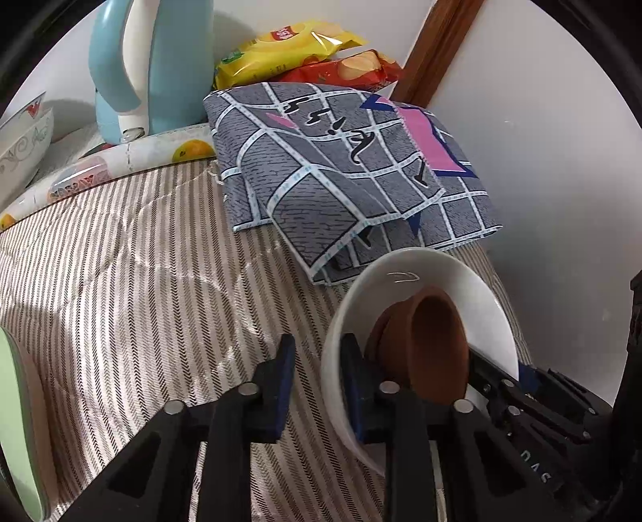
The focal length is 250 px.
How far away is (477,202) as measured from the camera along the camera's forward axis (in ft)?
0.68

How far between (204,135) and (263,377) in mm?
195

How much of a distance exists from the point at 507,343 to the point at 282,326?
14.0 centimetres

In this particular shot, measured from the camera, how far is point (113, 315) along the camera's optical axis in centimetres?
11.4

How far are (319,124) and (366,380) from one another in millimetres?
184

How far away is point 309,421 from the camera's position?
121 millimetres

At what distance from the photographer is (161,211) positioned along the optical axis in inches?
6.17

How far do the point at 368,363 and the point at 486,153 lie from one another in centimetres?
40.4

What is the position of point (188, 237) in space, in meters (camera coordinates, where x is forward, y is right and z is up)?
(0.153, -0.089, 0.028)

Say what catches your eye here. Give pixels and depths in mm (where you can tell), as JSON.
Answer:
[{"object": "brown clay bowl", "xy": [437, 345], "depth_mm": 115}, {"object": "patterned bowl", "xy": [24, 148]}, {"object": "wall", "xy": [541, 160]}, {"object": "green plate", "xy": [15, 421]}, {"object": "blue kettle", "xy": [148, 68]}, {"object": "folded grey checked cloth", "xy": [341, 169]}]

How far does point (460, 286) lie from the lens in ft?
0.43

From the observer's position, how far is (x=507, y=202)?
11.30 inches

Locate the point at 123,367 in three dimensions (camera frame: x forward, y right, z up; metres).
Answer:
(0.104, -0.113, -0.052)

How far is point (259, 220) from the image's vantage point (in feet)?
0.53

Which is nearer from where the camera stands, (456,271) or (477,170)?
(456,271)

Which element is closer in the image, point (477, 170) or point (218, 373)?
point (218, 373)

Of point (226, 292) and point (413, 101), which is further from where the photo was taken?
point (413, 101)

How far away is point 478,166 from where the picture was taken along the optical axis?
31.7cm
